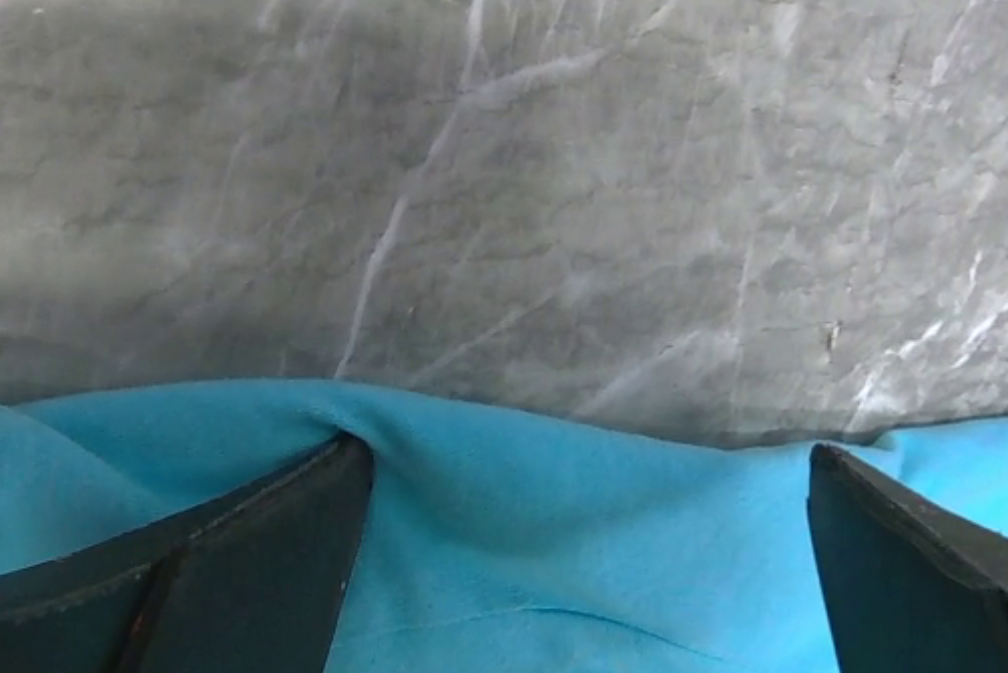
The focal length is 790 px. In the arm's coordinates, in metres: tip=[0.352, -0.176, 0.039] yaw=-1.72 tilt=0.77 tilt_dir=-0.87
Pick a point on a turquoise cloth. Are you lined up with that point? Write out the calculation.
Turquoise cloth: at (585, 645)
Where the gripper would land if it went straight down: (547, 430)
Error right in the picture ≈ 0.009 m
Error up in the picture ≈ -0.057 m
Picture right, in the arm's axes = (cos(yaw), sin(yaw)) = (cos(-1.72), sin(-1.72)) = (-0.149, -0.989)
Picture up, in the arm's axes = (-sin(yaw), cos(yaw)) = (0.989, -0.149)
Move = error right × picture right + error up × picture up = 0.009 × (-0.149, -0.989) + (-0.057) × (0.989, -0.149) = (-0.058, 0.000) m
Goal = tip + move = (0.352, -0.176) + (-0.058, 0.000) = (0.294, -0.176) m
Distance to move = √((-0.058)² + 0.000²) = 0.058 m
Lined up (within 0.02 m)? 0.058 ≥ 0.02, so no
